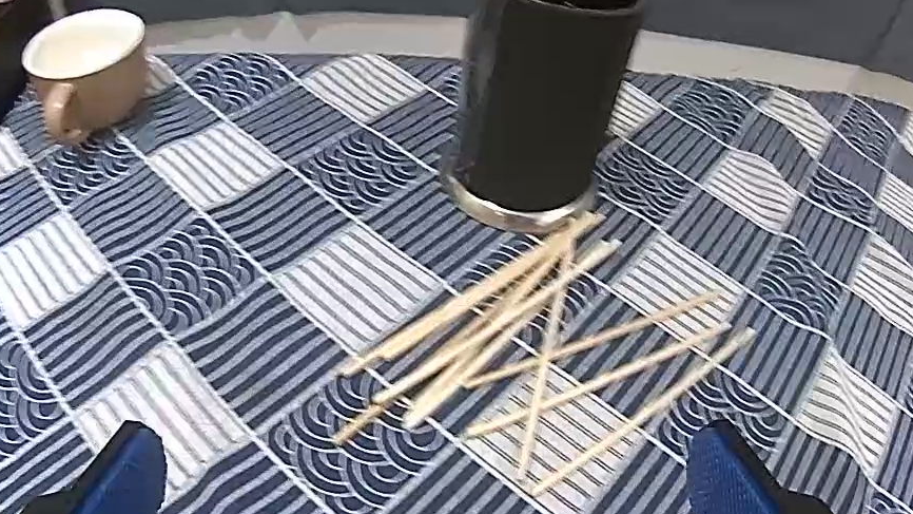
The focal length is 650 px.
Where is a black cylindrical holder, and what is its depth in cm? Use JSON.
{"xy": [557, 22], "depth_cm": 32.6}
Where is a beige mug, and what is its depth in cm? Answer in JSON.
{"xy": [88, 64], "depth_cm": 43.3}
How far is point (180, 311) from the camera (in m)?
0.369
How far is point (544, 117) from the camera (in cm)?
37.3
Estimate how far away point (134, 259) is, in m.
0.390
